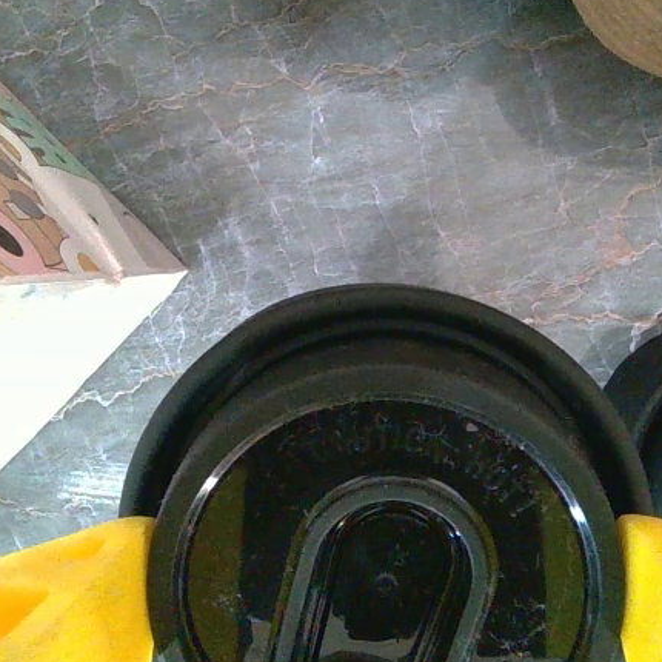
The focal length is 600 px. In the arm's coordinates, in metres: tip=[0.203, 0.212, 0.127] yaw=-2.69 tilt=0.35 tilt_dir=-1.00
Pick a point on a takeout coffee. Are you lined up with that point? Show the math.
Takeout coffee: at (381, 570)
Spot straight below the gripper: (388, 546)
Offset right in the picture ≈ -0.002 m
Offset up in the picture ≈ -0.001 m
Picture right, in the arm's axes = (cos(yaw), sin(yaw)) = (cos(-2.69), sin(-2.69)) = (-0.900, -0.436)
Picture up, in the arm's axes = (-sin(yaw), cos(yaw)) = (0.436, -0.900)
Move = offset right * picture right + offset up * picture up = -0.002 * (-0.900, -0.436) + (-0.001) * (0.436, -0.900) = (0.001, 0.002) m
Goal = tip + move = (0.203, 0.212) + (0.001, 0.002) = (0.204, 0.214) m
Length of the move = sqrt(0.001^2 + 0.002^2) = 0.002 m
Lined up (within 0.02 m)? 0.002 < 0.02, so yes
